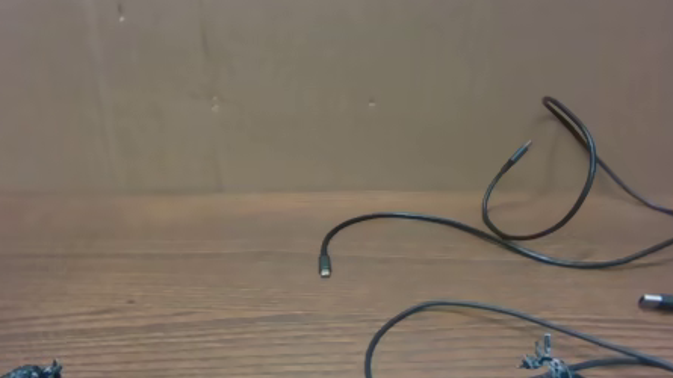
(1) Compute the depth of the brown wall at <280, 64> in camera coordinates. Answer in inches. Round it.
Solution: 23 inches
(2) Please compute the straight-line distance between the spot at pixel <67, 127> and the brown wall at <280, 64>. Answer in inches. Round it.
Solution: 12 inches
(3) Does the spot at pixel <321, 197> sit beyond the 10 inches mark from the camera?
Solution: yes
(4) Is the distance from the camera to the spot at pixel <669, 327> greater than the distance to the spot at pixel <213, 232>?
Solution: no
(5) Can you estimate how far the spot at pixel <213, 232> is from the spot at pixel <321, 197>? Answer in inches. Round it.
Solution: 6 inches
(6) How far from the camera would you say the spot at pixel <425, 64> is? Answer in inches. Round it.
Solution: 23 inches
